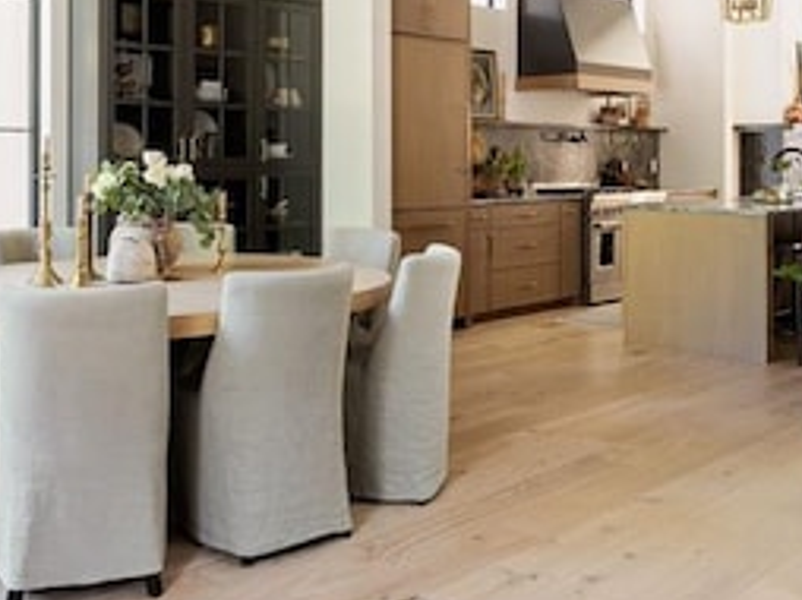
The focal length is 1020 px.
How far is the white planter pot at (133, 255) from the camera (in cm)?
334.6
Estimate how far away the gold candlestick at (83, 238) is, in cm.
316.2
